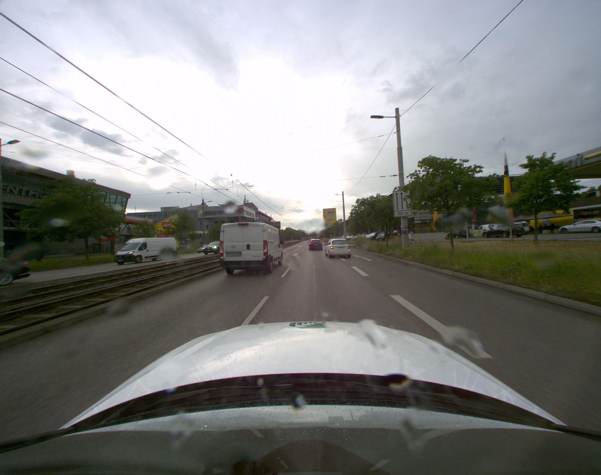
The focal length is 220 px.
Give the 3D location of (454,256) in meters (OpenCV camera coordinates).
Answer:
(6.22, 0.85, 9.35)

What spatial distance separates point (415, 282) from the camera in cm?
727

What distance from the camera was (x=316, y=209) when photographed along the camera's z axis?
2242 inches

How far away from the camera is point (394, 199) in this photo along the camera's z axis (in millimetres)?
17152

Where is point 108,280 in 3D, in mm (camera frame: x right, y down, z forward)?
(-8263, 1830, 9455)

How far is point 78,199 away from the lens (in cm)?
2590

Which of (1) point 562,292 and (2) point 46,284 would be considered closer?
(1) point 562,292

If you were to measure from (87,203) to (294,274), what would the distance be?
29631mm

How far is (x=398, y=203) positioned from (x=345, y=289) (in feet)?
41.6

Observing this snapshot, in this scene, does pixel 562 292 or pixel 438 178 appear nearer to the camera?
pixel 562 292

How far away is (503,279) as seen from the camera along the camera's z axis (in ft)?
21.3

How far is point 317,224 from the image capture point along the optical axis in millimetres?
57042

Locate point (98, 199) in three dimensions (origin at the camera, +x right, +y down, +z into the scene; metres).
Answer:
(-25.77, -4.52, 28.13)

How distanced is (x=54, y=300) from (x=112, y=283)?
87.9 inches

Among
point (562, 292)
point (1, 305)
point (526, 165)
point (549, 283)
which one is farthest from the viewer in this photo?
point (526, 165)

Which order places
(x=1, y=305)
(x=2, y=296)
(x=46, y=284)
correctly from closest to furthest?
(x=1, y=305) → (x=2, y=296) → (x=46, y=284)

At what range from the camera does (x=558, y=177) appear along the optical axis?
44.5ft

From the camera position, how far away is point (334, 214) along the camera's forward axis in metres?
56.6

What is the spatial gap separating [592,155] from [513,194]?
4282 mm

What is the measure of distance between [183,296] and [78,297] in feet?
11.5

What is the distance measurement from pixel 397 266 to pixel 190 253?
130 feet

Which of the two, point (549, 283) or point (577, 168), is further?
point (577, 168)

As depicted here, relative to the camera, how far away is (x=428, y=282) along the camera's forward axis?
732 cm
